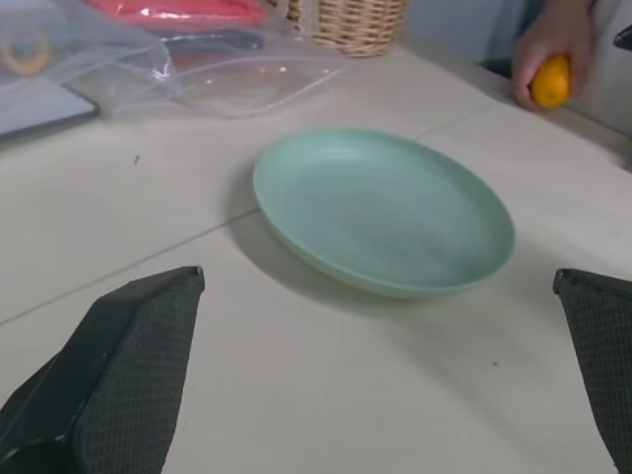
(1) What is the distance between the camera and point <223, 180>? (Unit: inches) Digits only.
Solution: 14.9
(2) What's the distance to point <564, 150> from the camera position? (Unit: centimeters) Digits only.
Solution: 55.7
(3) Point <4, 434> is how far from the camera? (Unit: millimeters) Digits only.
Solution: 62
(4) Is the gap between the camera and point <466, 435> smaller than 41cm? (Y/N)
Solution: Y
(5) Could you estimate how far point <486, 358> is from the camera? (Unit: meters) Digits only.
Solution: 0.294
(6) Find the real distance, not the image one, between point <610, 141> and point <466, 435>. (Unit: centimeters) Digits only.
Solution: 49.7
